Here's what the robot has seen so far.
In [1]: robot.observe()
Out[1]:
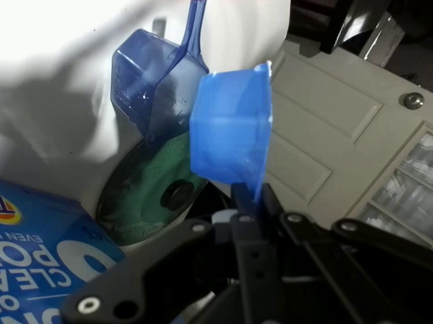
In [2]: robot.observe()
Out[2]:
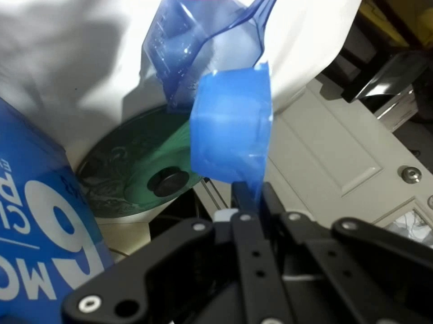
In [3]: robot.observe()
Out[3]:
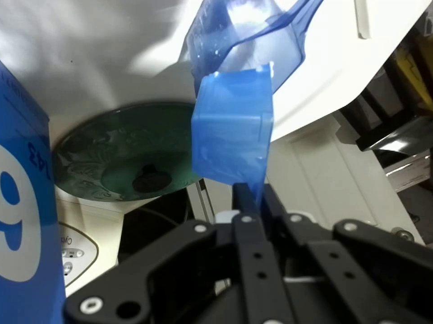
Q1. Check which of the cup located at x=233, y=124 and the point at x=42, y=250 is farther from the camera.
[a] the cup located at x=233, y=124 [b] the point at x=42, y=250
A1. b

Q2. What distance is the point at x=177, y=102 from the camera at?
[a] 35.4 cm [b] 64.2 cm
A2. a

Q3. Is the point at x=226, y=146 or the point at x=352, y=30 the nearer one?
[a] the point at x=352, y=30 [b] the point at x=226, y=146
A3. b

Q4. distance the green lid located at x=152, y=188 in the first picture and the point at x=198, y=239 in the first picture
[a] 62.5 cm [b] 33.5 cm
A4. b

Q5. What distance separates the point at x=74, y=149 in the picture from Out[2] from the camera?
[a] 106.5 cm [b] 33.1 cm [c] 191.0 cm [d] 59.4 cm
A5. b

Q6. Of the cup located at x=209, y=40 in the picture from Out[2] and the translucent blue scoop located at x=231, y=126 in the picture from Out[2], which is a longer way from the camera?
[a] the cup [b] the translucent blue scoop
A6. a

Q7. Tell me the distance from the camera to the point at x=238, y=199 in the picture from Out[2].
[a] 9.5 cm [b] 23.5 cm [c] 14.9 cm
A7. c

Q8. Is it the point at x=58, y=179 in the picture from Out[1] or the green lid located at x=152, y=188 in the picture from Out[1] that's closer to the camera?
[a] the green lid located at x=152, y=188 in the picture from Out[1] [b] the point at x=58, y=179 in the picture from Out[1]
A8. b

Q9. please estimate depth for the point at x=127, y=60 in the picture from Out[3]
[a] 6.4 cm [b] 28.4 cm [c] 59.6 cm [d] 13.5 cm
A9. b

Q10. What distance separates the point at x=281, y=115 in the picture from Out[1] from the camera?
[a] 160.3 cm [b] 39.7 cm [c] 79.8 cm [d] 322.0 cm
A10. a

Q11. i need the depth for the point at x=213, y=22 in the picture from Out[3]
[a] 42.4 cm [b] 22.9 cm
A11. b

